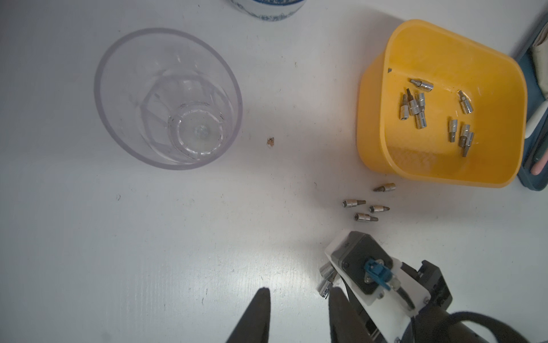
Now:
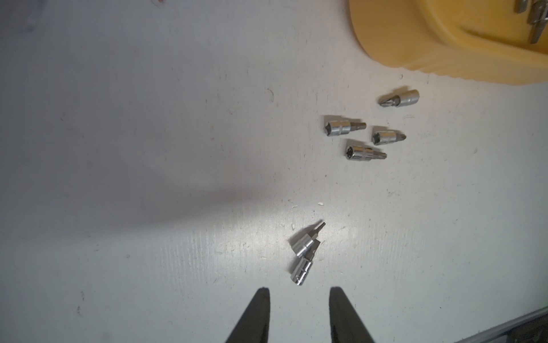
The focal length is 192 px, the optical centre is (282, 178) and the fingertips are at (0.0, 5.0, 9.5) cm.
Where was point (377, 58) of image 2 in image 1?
[370, 168]
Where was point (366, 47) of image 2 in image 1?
[365, 163]
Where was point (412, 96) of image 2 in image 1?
[392, 186]
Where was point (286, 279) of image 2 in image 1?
[316, 295]
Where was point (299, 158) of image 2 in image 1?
[327, 219]
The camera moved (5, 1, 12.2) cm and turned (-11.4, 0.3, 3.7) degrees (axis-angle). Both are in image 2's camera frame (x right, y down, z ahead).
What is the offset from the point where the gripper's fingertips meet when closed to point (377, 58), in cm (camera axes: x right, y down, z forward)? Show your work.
Match in image 1: (370, 168)
Lens distortion: small, but non-square pixels can throw off triangulation
Depth by eye ≈ 14.6 cm
Right of the camera ≈ 7.2 cm
Down from the camera ≈ -8.6 cm
From the fingertips = (right, down, depth) - fingertips = (7.2, -8.6, 14.6) - (0.0, 5.0, 9.5) = (7.2, -13.6, 5.1) cm
Between the fingers? no
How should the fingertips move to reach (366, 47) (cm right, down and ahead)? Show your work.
Match in image 1: (365, 163)
Lens distortion: small, but non-square pixels can throw off triangulation
Depth by eye ≈ 14.3 cm
Right of the camera ≈ 6.2 cm
Down from the camera ≈ -9.1 cm
From the fingertips = (right, down, depth) - fingertips = (6.2, -9.1, 14.3) - (0.0, 5.0, 9.5) = (6.2, -14.1, 4.8) cm
Between the fingers? no
